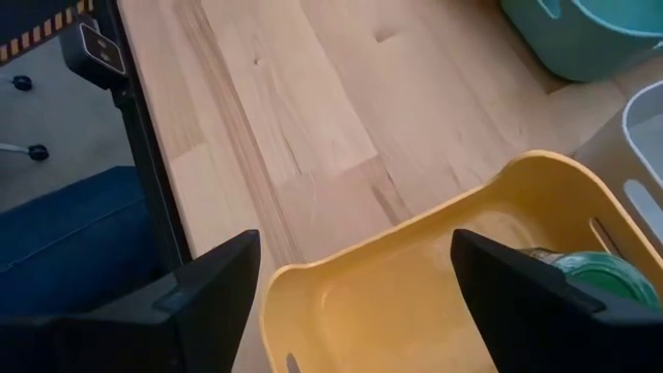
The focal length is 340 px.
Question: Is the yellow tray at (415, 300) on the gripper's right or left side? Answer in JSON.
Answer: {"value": "right"}

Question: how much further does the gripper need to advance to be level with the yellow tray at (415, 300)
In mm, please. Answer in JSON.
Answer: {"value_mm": 110}

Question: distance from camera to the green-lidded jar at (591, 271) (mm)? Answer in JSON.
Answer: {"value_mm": 143}

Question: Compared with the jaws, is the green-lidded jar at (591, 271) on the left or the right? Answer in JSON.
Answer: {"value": "right"}

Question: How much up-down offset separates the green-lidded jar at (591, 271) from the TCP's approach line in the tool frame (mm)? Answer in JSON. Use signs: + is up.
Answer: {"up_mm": -29}

